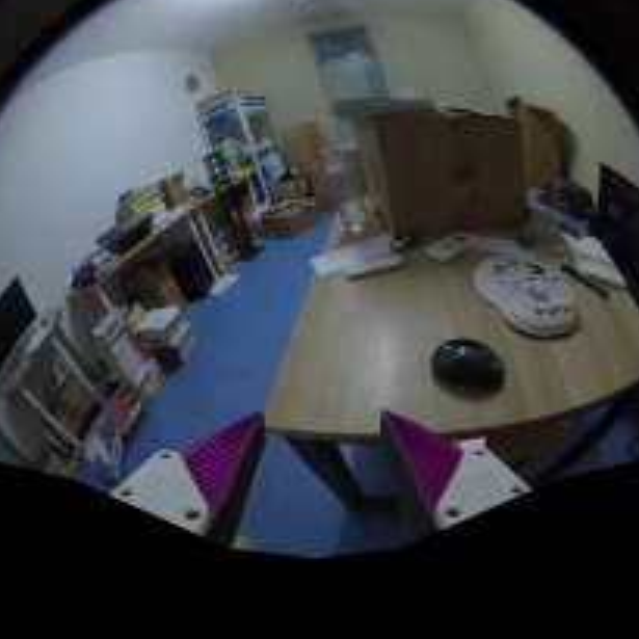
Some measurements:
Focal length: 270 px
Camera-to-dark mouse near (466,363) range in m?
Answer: The dark mouse near (466,363) lies at roughly 0.30 meters from the camera.
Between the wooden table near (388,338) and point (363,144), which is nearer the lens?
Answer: Of point (363,144) and the wooden table near (388,338), the camera is closer to the wooden table near (388,338).
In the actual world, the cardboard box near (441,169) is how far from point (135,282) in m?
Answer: The real-world distance between the cardboard box near (441,169) and point (135,282) is approximately 2.18 meters.
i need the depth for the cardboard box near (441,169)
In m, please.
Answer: From the lens, the cardboard box near (441,169) is about 0.52 meters away.
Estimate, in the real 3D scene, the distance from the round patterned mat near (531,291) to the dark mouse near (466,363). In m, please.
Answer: Straight-line distance, the round patterned mat near (531,291) to the dark mouse near (466,363): 0.26 meters.
